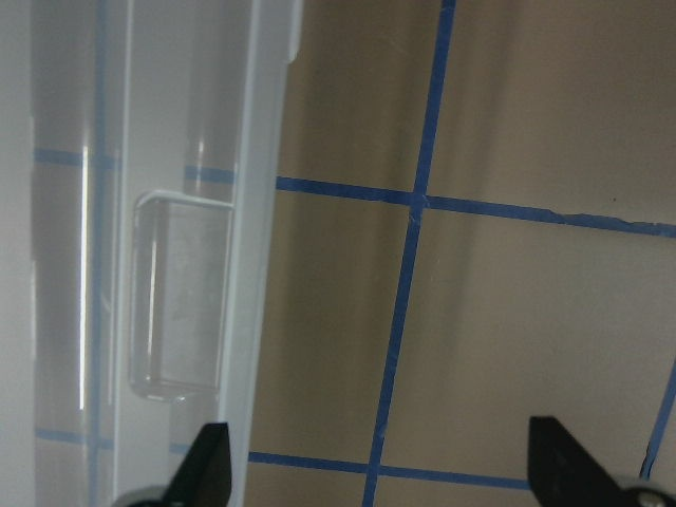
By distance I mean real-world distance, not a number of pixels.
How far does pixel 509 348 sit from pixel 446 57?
235mm

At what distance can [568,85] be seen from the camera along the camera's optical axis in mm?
358

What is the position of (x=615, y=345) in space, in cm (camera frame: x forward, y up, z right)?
(40.6, -7.7, 22.8)

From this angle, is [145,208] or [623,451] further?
[623,451]

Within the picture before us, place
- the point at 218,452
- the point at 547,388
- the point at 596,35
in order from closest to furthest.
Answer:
the point at 218,452, the point at 596,35, the point at 547,388

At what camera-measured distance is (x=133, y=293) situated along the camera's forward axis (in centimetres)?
39.7

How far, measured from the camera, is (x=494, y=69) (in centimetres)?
35.6

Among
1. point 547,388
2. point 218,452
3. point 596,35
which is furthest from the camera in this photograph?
point 547,388

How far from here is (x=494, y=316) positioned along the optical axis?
1.314 ft

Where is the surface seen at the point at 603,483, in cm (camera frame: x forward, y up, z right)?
(11.0, -5.2, 5.9)

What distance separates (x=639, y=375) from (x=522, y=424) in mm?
105

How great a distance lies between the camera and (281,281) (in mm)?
394

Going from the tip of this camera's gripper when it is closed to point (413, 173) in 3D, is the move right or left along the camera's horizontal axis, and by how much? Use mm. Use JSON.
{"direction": "right", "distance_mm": 44}

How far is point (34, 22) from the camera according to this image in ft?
1.143

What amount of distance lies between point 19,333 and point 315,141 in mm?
291

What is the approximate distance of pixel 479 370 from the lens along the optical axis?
16.22 inches

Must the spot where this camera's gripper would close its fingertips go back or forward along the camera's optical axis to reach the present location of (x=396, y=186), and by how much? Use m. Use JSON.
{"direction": "forward", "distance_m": 0.216}

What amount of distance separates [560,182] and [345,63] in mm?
185

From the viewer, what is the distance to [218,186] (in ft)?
1.234

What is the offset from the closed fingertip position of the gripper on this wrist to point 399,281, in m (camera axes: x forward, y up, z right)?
(0.234, 0.035, 0.036)

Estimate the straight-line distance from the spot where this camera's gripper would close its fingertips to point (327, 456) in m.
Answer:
0.299

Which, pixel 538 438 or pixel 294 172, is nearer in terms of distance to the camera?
pixel 538 438

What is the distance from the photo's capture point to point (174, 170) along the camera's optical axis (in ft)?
1.225

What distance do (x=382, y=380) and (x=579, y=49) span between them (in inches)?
11.63

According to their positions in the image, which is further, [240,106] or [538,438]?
[240,106]

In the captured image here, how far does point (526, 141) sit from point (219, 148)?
0.230 meters

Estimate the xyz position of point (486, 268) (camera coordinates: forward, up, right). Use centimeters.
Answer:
(39.1, -1.2, 11.6)
